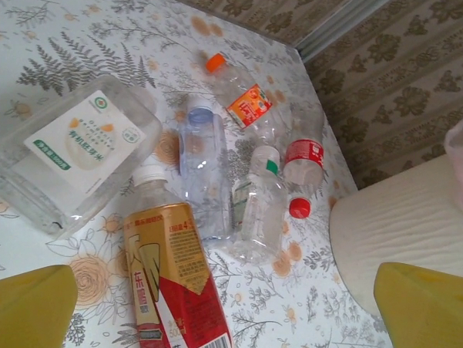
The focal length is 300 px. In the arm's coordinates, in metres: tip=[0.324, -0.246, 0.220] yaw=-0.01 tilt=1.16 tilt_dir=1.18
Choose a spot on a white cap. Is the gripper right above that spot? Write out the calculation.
White cap: pixel (143, 174)
Where the gripper would land: (54, 324)
Offset right in the image ~ 0.035 m
Offset up in the image ~ 0.124 m
Image right, in the arm's axes = (cos(yaw), sin(yaw)) = (cos(-0.01), sin(-0.01)) = (1.000, -0.010)
Image up, in the arm's axes = (-sin(yaw), cos(yaw)) = (0.010, 1.000)
Move = offset right * image right + offset up * image up = 0.035 * (1.000, -0.010) + 0.124 * (0.010, 1.000) = (0.036, 0.124) m
New position = tip + move = (0.324, -0.246) + (0.036, 0.124) = (0.360, -0.122) m
Length of the move = sqrt(0.036**2 + 0.124**2) = 0.129 m
Lined up (within 0.02 m)? 0.129 >= 0.02, so no
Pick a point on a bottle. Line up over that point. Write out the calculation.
Bottle: pixel (206, 190)
Where the gripper would land: (54, 324)
Offset right in the image ~ 0.116 m
Offset up in the image ~ 0.139 m
Image right, in the arm's axes = (cos(yaw), sin(yaw)) = (cos(-0.01), sin(-0.01)) = (1.000, -0.010)
Image up, in the arm's axes = (-sin(yaw), cos(yaw)) = (0.010, 1.000)
Move = offset right * image right + offset up * image up = 0.116 * (1.000, -0.010) + 0.139 * (0.010, 1.000) = (0.117, 0.138) m
New position = tip + move = (0.324, -0.246) + (0.117, 0.138) = (0.441, -0.108) m
Length of the move = sqrt(0.117**2 + 0.138**2) = 0.181 m
Already lined up (within 0.02 m)? 0.181 >= 0.02, so no
